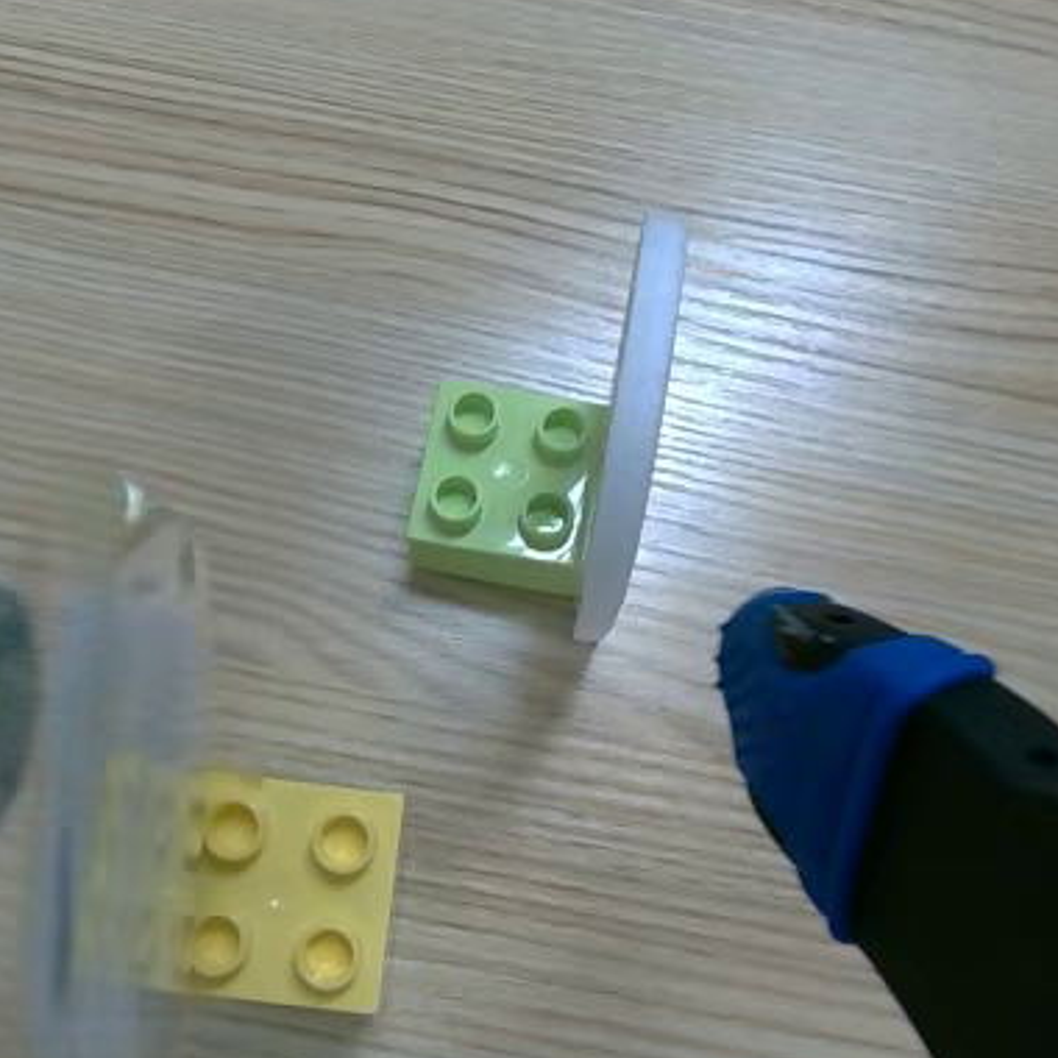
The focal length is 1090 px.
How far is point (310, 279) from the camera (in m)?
0.229
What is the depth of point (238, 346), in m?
0.225
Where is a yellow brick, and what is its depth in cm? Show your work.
Pixel: (271, 892)
Opposite edges: (265, 1005), (294, 781)
Apparent span = sqrt((294 - 265)^2 + (1005 - 781)^2) = 226 px
Physical span ≈ 3.8 cm
Distance = focal length * physical span / apparent span = 1090 * 3.8 / 226 = 18.3 cm
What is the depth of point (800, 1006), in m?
0.200
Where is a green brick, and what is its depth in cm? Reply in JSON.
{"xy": [505, 483], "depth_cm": 19.7}
